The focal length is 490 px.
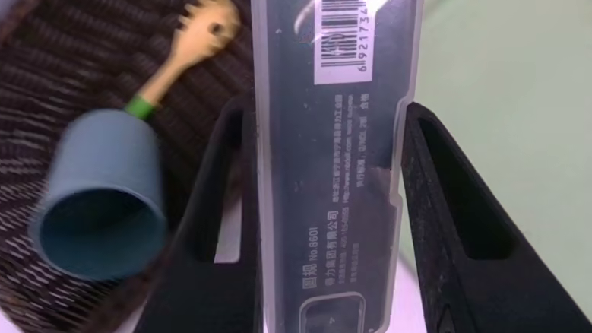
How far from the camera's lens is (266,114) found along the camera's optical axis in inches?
5.08

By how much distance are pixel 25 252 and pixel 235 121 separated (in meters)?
0.27

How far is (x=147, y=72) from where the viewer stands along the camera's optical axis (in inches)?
15.40

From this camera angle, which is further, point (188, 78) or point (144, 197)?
point (188, 78)

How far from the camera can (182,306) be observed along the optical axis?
8.3cm

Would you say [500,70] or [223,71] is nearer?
[500,70]

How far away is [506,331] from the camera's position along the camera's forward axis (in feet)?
0.26

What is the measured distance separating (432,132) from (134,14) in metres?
0.31

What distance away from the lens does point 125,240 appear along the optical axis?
34.6 cm

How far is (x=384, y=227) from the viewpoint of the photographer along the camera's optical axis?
15.0cm

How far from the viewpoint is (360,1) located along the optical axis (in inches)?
4.66

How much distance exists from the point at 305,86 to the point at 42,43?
281 mm

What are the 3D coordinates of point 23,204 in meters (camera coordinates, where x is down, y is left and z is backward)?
(0.028, 0.202, -0.364)

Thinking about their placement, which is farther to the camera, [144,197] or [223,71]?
[223,71]

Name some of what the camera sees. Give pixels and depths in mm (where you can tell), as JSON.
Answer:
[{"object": "wooden fork", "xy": [197, 31], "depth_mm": 355}, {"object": "blue cup", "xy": [99, 195]}, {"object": "clear plastic case", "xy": [341, 150]}]

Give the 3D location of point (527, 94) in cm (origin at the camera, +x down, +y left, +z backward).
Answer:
(-4.8, -15.2, -32.0)

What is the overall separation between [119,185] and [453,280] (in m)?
0.25

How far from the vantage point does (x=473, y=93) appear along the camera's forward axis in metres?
0.33
